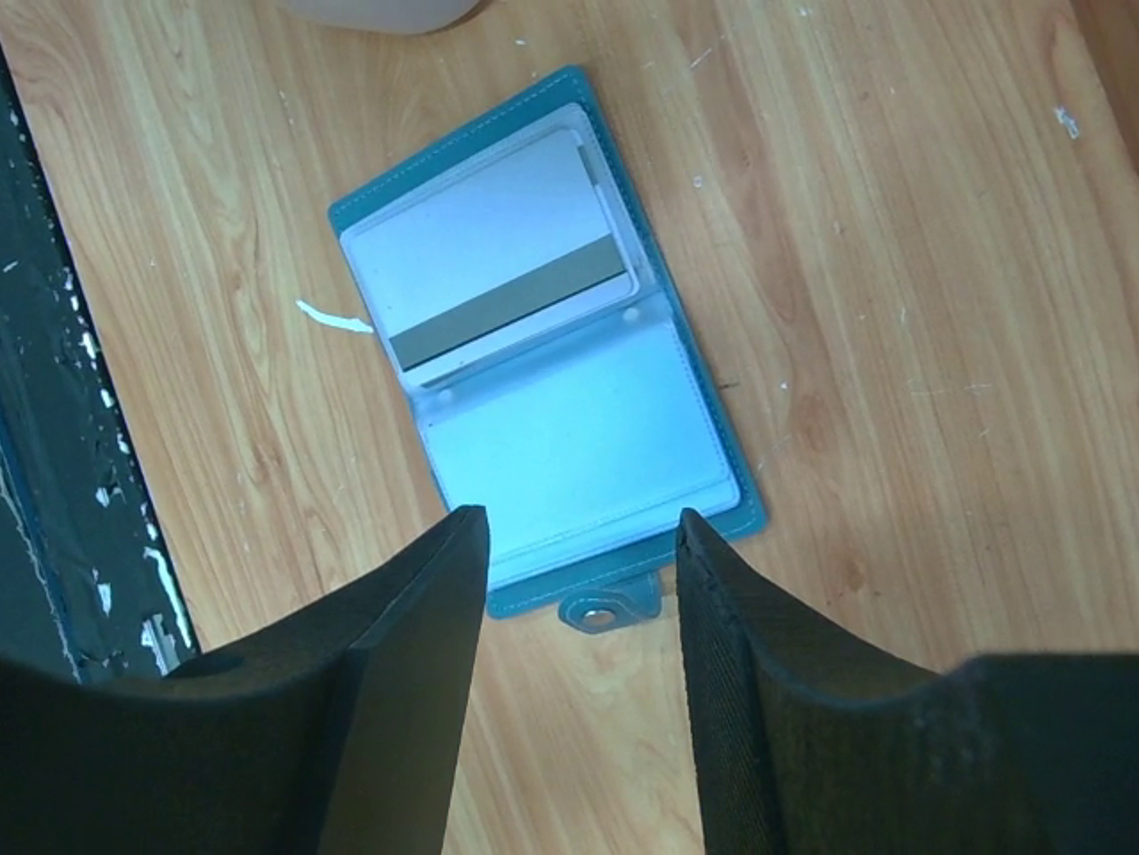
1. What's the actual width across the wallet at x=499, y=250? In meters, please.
about 0.100 meters
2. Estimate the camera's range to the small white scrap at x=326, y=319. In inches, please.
about 11.1 inches
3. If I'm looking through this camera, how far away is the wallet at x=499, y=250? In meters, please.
about 0.246 meters
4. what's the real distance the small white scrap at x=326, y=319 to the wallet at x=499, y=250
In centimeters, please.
about 8.0 centimeters
